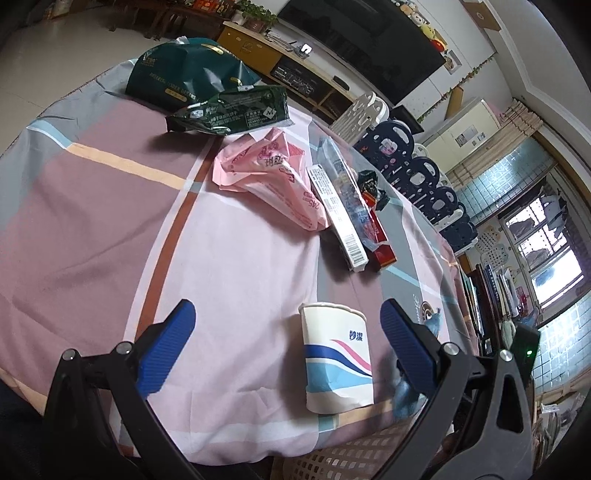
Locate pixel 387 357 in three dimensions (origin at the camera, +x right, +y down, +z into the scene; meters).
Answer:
(0.124, 0.146, 0.228)

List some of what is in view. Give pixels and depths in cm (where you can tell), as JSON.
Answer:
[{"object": "woven basket", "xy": [351, 454]}, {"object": "red box", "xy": [381, 247], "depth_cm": 26.3}, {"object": "checked tablecloth", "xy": [92, 222], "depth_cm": 12.0}, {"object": "white paper cup", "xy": [336, 355], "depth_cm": 14.1}, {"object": "pink bag", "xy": [273, 177], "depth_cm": 20.7}, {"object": "white box", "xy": [336, 211], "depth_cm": 24.9}]

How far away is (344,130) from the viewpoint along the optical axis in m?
1.629

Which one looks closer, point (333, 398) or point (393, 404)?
point (333, 398)

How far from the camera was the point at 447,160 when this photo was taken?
2.075 meters

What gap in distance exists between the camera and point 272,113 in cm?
21.7

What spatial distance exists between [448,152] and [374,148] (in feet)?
4.938

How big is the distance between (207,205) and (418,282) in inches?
15.60

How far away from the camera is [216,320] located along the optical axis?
0.480 feet

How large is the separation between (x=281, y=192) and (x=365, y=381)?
0.590ft

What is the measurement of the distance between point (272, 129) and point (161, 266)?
0.167 metres

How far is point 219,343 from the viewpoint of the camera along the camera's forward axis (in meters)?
0.138

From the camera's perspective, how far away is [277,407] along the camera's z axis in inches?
5.13

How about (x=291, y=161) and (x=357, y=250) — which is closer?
(x=291, y=161)

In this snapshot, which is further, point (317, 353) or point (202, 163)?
point (202, 163)

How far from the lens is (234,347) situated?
0.142m

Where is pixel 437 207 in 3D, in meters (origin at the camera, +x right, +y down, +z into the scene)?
(1.295, -0.257, 1.617)

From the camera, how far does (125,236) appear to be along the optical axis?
133mm
